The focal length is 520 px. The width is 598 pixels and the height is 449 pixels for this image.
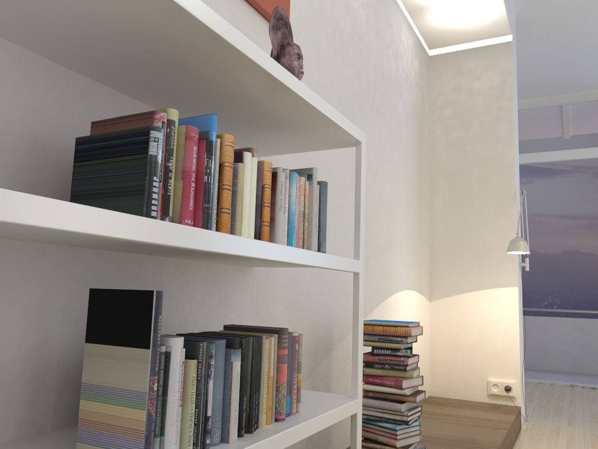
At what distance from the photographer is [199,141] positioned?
1156 millimetres

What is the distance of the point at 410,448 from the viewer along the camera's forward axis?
7.76 ft

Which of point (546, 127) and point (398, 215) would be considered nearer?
point (398, 215)

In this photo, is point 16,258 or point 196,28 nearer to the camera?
point 196,28

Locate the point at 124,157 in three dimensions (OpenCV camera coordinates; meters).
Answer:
(-0.34, -0.13, 1.01)

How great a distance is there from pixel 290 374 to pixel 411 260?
8.92ft

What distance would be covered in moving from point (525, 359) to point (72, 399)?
735 centimetres

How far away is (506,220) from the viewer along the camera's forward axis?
4298 millimetres

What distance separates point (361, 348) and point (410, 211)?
95.0 inches

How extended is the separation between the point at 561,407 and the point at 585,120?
13.8ft

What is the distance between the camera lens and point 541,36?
518 cm

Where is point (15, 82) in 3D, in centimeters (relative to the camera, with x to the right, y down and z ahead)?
(-65, -32, 119)

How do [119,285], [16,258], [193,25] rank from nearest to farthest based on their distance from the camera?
[193,25], [16,258], [119,285]

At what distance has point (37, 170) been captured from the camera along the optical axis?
123cm

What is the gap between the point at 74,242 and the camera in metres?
1.18

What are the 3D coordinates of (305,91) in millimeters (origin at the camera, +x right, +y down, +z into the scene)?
(19, -375, 1479)

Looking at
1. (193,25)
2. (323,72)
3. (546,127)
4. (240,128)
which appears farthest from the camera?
(546,127)

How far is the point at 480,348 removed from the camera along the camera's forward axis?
4262 millimetres

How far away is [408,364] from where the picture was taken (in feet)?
7.74

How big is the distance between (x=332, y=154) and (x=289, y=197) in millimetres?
1309

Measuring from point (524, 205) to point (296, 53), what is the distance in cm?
1104

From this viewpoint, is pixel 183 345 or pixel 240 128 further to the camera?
pixel 240 128

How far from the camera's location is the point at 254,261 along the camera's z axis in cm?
169
